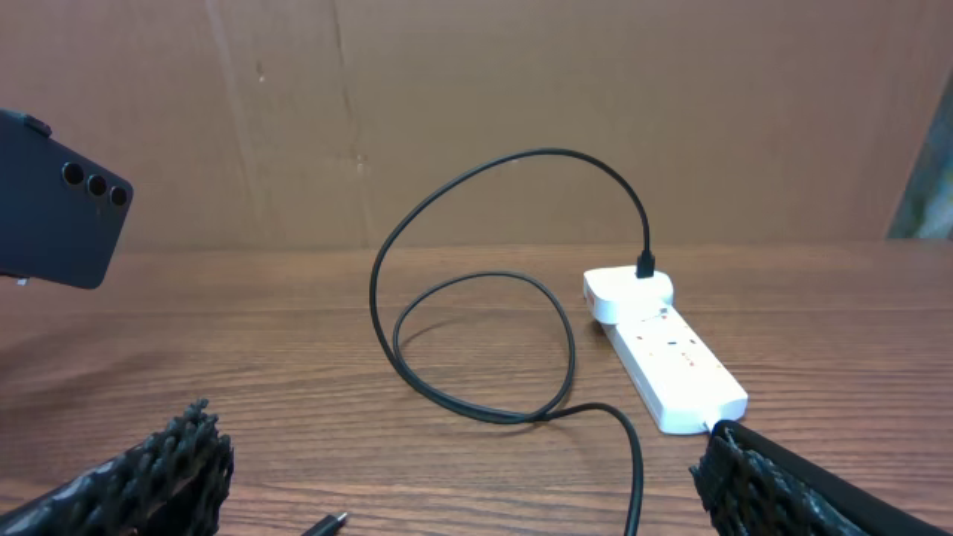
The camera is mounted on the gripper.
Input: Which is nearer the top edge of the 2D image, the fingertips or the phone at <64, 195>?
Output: the phone at <64, 195>
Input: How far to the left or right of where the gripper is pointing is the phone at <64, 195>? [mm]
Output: left: 238 millimeters
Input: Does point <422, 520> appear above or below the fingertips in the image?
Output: below
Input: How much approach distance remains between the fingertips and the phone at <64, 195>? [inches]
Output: around 7.7 inches
